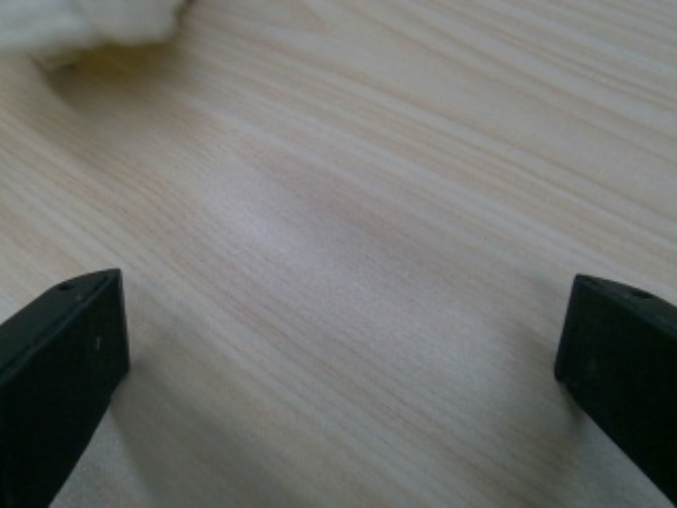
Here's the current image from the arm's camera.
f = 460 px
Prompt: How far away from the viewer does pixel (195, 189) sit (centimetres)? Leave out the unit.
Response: 11.6

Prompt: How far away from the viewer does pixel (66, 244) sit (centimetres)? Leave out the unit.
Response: 10.6

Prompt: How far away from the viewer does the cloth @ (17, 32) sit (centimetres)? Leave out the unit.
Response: 10.5

